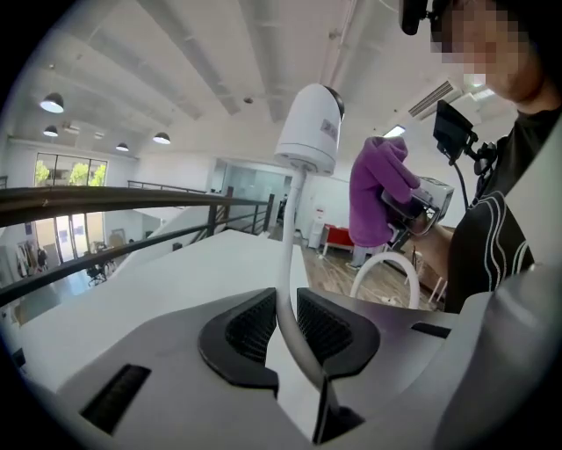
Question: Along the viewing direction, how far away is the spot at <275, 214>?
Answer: 6.083 metres

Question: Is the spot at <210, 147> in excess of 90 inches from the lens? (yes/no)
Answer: Yes

